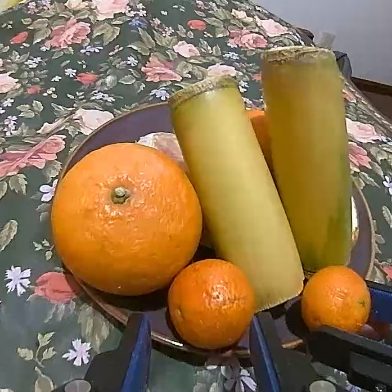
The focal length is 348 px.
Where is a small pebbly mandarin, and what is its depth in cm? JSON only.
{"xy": [210, 304], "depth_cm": 13.0}
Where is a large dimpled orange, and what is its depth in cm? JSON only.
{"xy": [124, 217], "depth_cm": 12.7}
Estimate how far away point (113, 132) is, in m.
0.223
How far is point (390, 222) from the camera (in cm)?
23.7
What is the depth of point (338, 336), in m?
0.125
